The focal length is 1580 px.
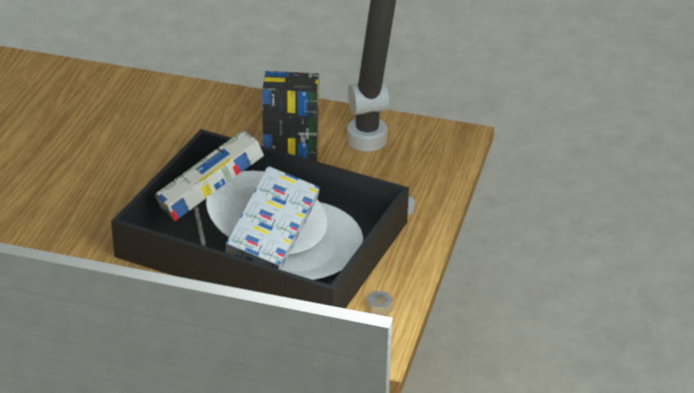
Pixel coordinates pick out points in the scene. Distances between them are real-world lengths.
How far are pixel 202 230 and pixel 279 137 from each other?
0.787 feet

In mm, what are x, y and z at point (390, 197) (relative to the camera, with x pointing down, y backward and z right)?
(2, -2675, 74)

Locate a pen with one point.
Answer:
(200, 226)

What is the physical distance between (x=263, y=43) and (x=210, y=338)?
2321 mm

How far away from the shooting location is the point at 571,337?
11.396 ft

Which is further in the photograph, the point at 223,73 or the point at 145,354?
the point at 223,73

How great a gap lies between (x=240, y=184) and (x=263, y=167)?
8.9cm

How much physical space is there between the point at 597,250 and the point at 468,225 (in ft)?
1.02

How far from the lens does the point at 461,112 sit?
4195 millimetres

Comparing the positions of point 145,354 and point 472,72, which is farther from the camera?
point 472,72

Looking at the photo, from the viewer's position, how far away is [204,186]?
261.1 cm

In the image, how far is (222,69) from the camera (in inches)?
171.32

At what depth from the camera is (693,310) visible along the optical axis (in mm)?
3554

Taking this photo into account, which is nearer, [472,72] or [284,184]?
[284,184]

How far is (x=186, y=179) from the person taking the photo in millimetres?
2616

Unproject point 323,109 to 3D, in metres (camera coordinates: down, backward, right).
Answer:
(-0.165, -2.982, -0.044)

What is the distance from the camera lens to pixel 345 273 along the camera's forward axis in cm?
246.9

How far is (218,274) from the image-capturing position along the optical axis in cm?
252.8
